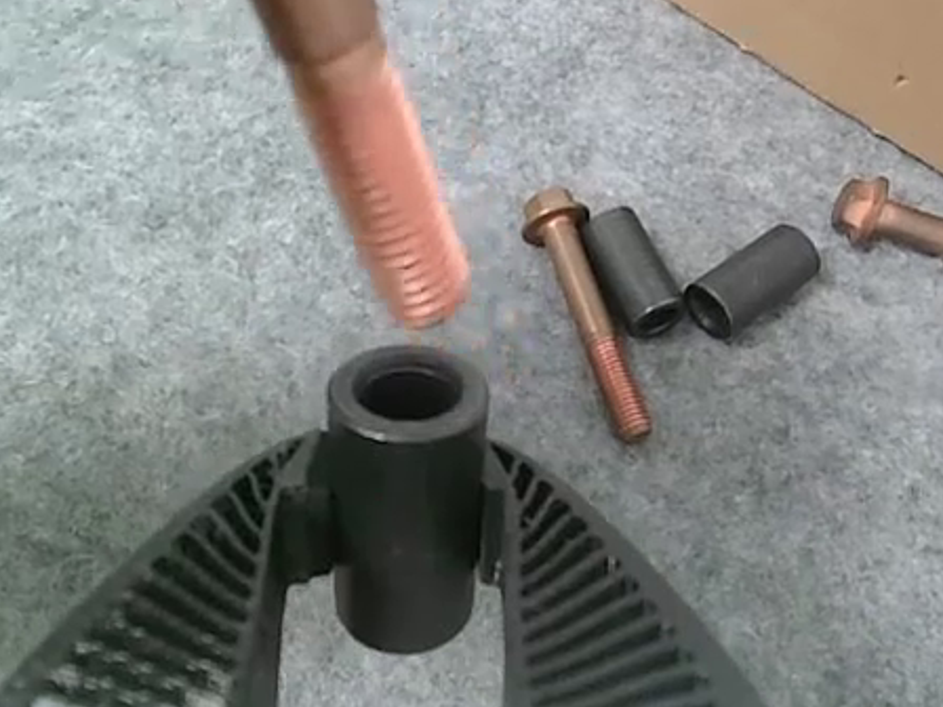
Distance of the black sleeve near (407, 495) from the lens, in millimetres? The black sleeve near (407, 495) sits about 113 millimetres away.
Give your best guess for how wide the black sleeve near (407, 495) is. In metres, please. Looks like 0.02 metres.
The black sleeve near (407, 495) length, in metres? 0.04 metres end to end.
